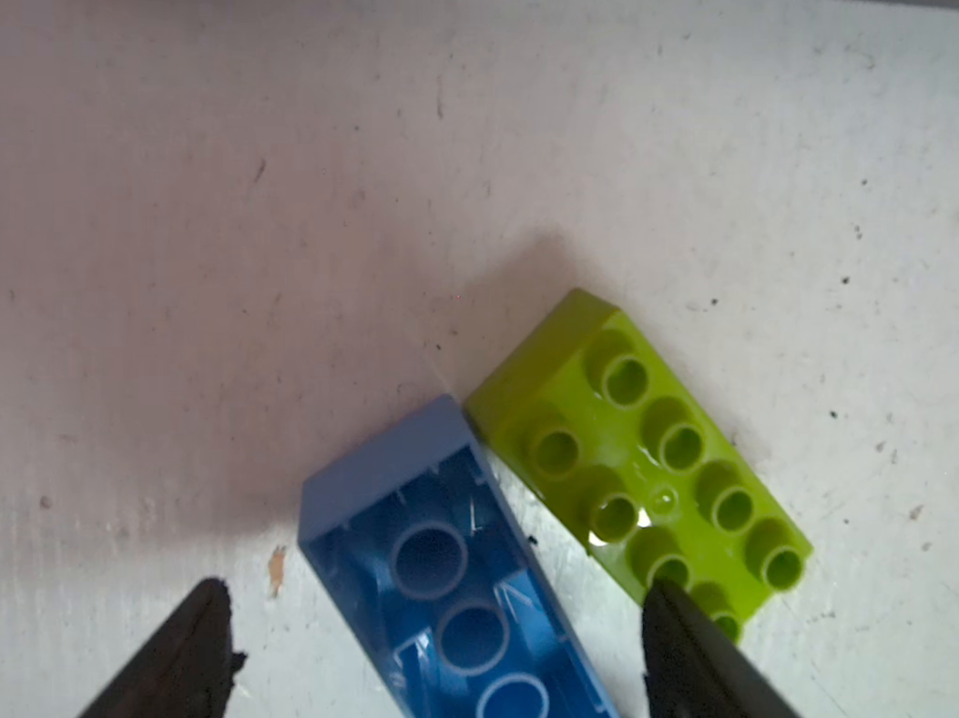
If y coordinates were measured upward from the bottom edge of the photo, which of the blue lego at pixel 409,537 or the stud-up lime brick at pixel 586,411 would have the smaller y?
the blue lego

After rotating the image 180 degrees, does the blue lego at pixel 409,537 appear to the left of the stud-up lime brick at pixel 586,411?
no

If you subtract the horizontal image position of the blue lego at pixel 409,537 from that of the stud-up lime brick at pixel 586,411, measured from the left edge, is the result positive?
yes

